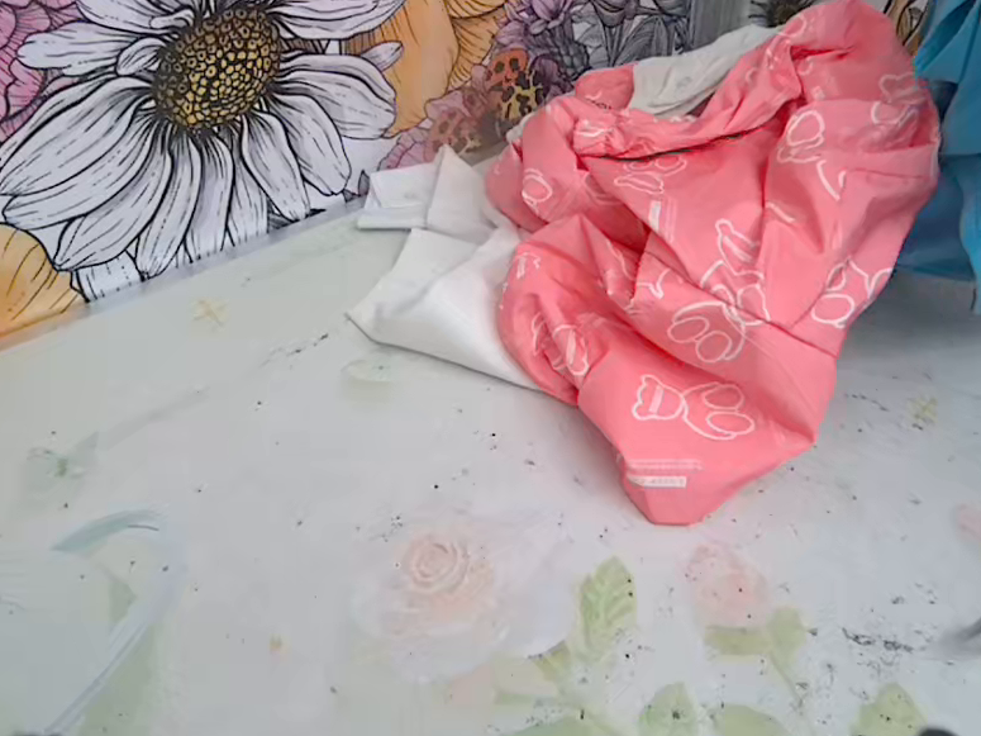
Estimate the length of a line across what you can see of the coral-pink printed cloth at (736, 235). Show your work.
Physical span: about 30.2 cm
Endpoints: (525, 378), (933, 104)
Apparent span = sqrt((933 - 525)^2 + (378 - 104)^2) = 491 px
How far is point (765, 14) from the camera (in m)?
0.93
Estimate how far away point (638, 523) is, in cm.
47.9
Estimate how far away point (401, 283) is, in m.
0.64
